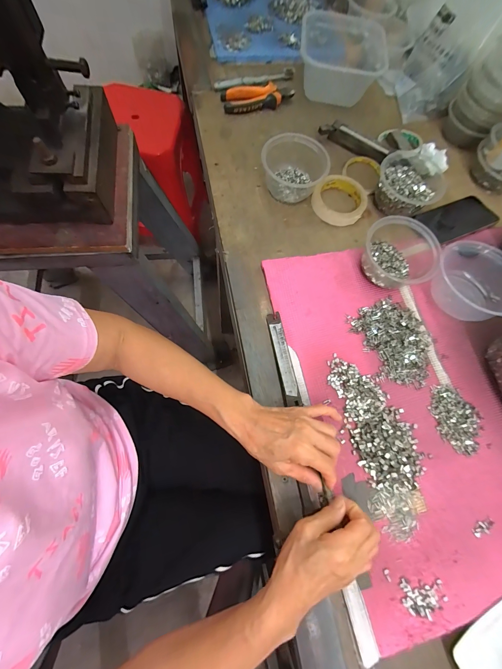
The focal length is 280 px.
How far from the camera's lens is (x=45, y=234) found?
48.7 cm

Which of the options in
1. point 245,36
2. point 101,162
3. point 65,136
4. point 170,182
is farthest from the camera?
point 170,182

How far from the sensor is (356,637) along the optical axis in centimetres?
31.7

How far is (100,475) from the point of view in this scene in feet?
1.167

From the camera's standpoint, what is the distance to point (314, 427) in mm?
336

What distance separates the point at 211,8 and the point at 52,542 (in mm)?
980

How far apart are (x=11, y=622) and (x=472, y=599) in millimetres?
481

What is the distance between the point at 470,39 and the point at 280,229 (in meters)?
0.506

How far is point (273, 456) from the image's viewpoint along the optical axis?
31.8 cm

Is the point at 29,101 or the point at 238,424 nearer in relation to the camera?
the point at 238,424

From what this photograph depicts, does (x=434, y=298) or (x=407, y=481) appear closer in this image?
(x=407, y=481)

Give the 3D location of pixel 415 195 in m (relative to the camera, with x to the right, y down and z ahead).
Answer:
(0.283, -0.239, 0.479)

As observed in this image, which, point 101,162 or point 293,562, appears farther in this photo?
point 101,162

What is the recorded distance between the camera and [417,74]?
58.5cm

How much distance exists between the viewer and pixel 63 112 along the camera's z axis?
411 millimetres

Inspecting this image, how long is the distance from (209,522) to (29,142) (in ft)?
2.154

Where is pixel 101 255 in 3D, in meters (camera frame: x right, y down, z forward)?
(-0.277, -0.146, 0.514)

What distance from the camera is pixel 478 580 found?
1.131 feet

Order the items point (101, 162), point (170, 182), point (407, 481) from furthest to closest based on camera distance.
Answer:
point (170, 182) > point (101, 162) > point (407, 481)

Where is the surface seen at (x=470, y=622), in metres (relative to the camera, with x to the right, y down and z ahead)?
(0.260, 0.342, 0.330)

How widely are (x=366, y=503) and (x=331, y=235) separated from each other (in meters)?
0.421

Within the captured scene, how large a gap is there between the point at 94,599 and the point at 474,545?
1.778ft

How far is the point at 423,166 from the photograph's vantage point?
522 mm
